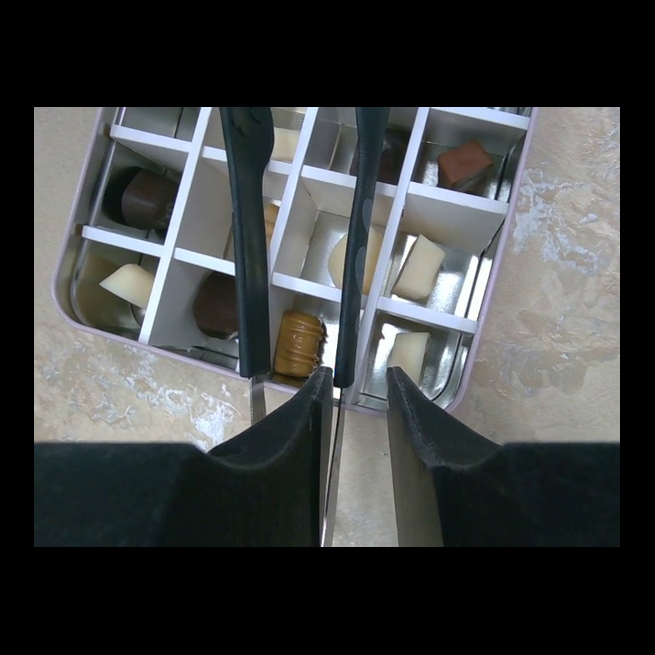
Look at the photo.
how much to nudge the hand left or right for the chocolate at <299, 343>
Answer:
2.9 cm left
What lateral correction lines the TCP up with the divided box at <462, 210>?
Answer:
4.3 cm right
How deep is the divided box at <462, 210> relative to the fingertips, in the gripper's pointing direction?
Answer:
6.1 cm
